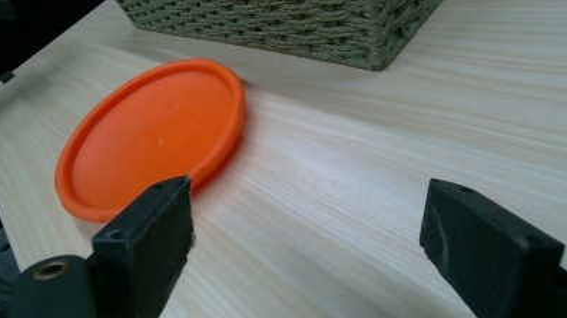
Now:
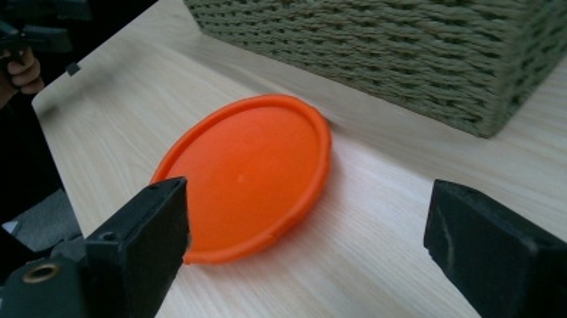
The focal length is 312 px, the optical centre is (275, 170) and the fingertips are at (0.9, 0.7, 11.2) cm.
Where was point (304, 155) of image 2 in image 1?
[216, 110]
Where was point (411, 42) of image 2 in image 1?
out of view
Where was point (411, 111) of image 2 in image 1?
[316, 60]
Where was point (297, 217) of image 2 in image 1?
[209, 166]
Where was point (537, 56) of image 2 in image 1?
out of view
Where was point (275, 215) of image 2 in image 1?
[190, 168]
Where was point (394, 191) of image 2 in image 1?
[299, 127]
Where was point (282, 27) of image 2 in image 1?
[198, 2]
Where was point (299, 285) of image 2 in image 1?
[214, 228]
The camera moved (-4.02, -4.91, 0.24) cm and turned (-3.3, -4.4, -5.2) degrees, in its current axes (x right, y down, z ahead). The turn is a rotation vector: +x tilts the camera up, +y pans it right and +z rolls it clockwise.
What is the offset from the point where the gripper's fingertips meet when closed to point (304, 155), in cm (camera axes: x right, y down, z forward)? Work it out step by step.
In image 1: (216, 110)
Lens distortion: small
Corrected for the turn = (216, 110) rotated by (3.3, 4.4, 5.2) degrees = (246, 88)
Parallax in y = 88 − 155 = -67 px
Pixels from centre = 88 − 170 = -82 px
Depth = (focal length × move down − pixels from centre × move ahead) ÷ parallax = (312 × (-4.91) − (-82) × 0.24) ÷ (-67) = (-1531.92 − (-19.68)) ÷ (-67) = -1512.24 ÷ (-67) = 22.6 cm
Right of the camera = (x − centre x) × depth ÷ focal length = (304 − 275) × 22.6 ÷ 312 = 2.1 cm
Down from the camera = (y − centre y) × depth ÷ focal length = (155 − 170) × 22.6 ÷ 312 = -1.1 cm
From the fingertips = (right, down, depth) − fingertips = (2.1, -1.1, 22.6) − (0.9, 0.7, 11.2) = (1.2, -1.8, 11.4) cm
Would closing now pinch that exact spot? no
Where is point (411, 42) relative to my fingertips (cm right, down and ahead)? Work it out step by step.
In image 1: out of view, so can't triangulate
Depth ≈ 18.3 cm
Right of the camera = (x − centre x) × depth ÷ focal length = (411 − 275) × 18.3 ÷ 312 = 8.0 cm
Down from the camera = (y − centre y) × depth ÷ focal length = (42 − 170) × 18.3 ÷ 312 = -7.5 cm
From the fingertips = (right, down, depth) − fingertips = (8.0, -7.5, 18.3) − (0.9, 0.7, 11.2) = (7.1, -8.2, 7.1) cm
Would closing now pinch that exact spot? no
